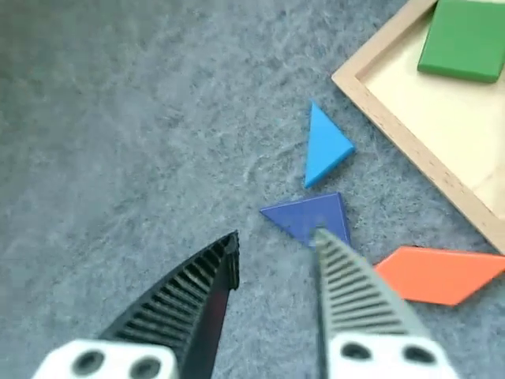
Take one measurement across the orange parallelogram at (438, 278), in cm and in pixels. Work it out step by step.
Actual span ≈ 2.6 cm
Endpoints: (436, 303), (441, 249)
Span in the image = sqrt((441 - 436)^2 + (303 - 249)^2) = 54 px
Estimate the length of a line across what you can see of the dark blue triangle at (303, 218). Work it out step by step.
Actual span ≈ 2.4 cm
Endpoints: (300, 200), (309, 243)
Span in the image = sqrt((309 - 300)^2 + (243 - 200)^2) = 44 px
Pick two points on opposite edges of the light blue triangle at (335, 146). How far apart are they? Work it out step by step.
Actual span ≈ 2.5 cm
Endpoints: (308, 144), (354, 148)
Span in the image = sqrt((354 - 308)^2 + (148 - 144)^2) = 46 px
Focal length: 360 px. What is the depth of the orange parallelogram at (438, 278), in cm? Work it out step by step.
Distance = focal length * actual span / span in the image = 360 * 2.6 / 54 = 17.3 cm
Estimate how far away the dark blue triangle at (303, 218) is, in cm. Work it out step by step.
Distance = focal length * actual span / span in the image = 360 * 2.4 / 44 = 19.6 cm
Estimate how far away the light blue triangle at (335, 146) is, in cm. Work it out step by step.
Distance = focal length * actual span / span in the image = 360 * 2.5 / 46 = 19.6 cm
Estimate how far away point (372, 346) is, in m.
0.074
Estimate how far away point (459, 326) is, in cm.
17.5
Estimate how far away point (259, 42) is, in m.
0.219
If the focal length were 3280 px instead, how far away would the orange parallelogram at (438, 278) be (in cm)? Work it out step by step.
Distance = focal length * actual span / span in the image = 3280 * 2.6 / 54 = 157.9 cm
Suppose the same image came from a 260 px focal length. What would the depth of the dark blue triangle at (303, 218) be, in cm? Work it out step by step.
Distance = focal length * actual span / span in the image = 260 * 2.4 / 44 = 14.2 cm
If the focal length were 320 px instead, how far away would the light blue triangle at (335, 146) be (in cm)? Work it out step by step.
Distance = focal length * actual span / span in the image = 320 * 2.5 / 46 = 17.4 cm
